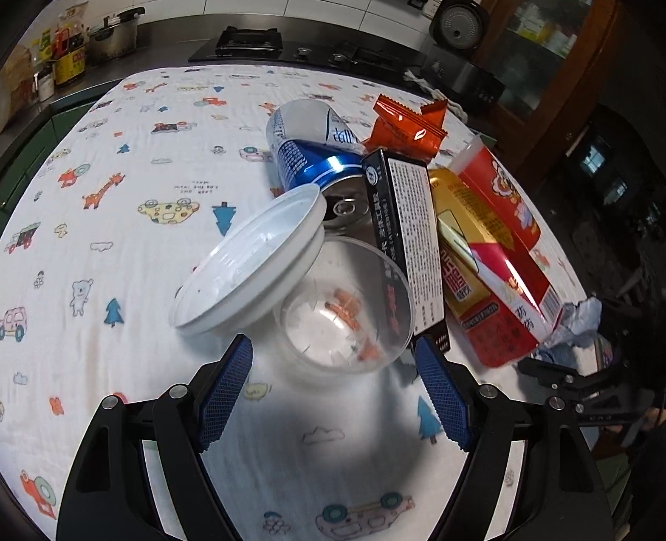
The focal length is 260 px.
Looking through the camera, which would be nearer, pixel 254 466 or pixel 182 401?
pixel 182 401

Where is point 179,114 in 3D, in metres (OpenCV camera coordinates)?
(-0.191, -0.193, 0.240)

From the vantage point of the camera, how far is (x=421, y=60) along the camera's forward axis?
0.92m

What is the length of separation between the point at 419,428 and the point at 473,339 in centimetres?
7.0

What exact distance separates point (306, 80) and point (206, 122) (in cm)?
26.0

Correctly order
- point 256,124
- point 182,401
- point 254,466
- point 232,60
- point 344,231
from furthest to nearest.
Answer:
1. point 232,60
2. point 256,124
3. point 344,231
4. point 254,466
5. point 182,401

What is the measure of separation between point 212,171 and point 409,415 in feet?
0.77

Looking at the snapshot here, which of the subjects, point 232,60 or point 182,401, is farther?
point 232,60

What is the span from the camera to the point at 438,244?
149mm

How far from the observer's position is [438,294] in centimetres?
14.8

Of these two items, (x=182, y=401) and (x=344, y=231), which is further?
(x=344, y=231)

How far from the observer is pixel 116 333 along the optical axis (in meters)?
0.11

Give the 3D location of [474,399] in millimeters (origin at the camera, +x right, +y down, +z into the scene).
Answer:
(46, 42, 69)

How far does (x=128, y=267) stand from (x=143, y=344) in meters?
0.06

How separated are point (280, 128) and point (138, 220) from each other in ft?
0.41

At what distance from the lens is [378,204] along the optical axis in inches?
5.30

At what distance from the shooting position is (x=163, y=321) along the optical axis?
124 mm

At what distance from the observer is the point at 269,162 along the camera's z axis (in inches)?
8.70

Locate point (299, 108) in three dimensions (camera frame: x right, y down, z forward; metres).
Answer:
(-0.027, -0.130, 0.179)

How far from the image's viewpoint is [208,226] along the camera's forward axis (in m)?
0.17

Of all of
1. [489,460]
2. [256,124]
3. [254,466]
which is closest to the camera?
[489,460]

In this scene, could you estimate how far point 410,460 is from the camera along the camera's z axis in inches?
4.59

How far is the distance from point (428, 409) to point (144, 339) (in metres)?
0.17
